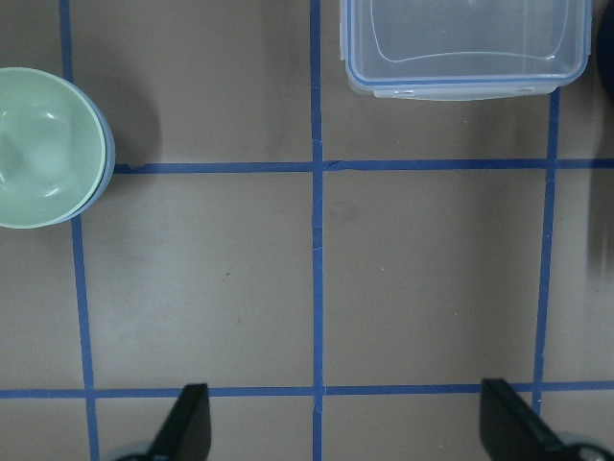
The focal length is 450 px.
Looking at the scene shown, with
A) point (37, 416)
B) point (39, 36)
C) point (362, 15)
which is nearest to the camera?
point (362, 15)

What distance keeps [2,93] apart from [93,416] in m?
0.339

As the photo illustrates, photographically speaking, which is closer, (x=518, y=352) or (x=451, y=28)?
(x=451, y=28)

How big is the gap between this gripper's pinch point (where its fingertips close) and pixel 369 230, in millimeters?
309

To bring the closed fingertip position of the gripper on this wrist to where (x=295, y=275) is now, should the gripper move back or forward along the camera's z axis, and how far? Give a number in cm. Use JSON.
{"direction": "forward", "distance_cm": 30.4}

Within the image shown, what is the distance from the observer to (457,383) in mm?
479

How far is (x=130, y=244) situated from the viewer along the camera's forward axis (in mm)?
461

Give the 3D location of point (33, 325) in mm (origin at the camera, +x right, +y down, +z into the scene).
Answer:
(-292, 100, 470)

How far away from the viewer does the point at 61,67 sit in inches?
17.42

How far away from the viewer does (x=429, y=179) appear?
0.454 metres

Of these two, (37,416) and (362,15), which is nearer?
(362,15)

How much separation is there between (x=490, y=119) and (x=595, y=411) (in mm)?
339

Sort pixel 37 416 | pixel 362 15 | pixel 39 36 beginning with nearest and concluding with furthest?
1. pixel 362 15
2. pixel 39 36
3. pixel 37 416

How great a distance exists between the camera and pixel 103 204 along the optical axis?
45.8 centimetres

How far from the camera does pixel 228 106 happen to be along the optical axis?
44.5cm

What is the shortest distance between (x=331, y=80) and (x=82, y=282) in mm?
331

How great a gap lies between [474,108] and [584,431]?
0.374m

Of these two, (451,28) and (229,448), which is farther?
(229,448)

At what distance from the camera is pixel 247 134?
0.448 m

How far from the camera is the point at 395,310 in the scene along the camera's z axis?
18.43 inches

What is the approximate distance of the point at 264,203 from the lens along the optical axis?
0.456 metres

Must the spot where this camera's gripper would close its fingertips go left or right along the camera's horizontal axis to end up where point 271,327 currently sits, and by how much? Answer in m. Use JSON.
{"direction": "left", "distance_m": 0.052}

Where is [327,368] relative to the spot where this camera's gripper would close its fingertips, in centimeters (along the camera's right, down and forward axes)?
(0.8, 8.9, 31.5)

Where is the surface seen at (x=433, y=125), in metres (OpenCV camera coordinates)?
(0.124, -0.106, 0.448)

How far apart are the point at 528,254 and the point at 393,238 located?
5.57 inches

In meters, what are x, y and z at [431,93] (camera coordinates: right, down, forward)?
(0.104, -0.116, 0.379)

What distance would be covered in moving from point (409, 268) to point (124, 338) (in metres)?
0.309
